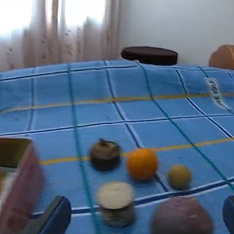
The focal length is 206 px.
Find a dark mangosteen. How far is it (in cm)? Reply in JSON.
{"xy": [105, 152], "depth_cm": 22.8}
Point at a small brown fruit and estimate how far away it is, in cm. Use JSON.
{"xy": [180, 176], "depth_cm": 21.1}
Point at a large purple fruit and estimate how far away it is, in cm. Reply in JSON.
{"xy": [181, 226], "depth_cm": 13.2}
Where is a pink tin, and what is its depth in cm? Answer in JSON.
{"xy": [19, 178], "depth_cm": 15.0}
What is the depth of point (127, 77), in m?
0.403
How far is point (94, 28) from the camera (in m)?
1.822
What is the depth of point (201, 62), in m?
2.340
